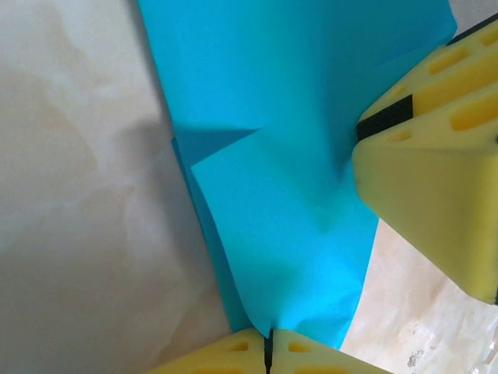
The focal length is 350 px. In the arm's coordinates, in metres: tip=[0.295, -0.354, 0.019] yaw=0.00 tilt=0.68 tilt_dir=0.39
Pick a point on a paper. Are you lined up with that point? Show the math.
Paper: at (281, 143)
Where the gripper would land if lowered straight down: (262, 341)
Error right in the picture ≈ 0.004 m
Error up in the picture ≈ 0.053 m
Picture right, in the arm's axes = (cos(yaw), sin(yaw)) = (cos(0.00), sin(0.00)) = (1.000, 0.000)
Picture up, in the arm's axes = (-sin(yaw), cos(yaw)) = (0.000, 1.000)
Move = error right × picture right + error up × picture up = 0.004 × (1.000, 0.000) + 0.053 × (0.000, 1.000) = (0.004, 0.053) m
New position = tip + move = (0.295, -0.354) + (0.004, 0.053) = (0.299, -0.301) m
Length of the move = √(0.004² + 0.053²) = 0.053 m
Lined up (within 0.02 m)? 0.053 ≥ 0.02, so no
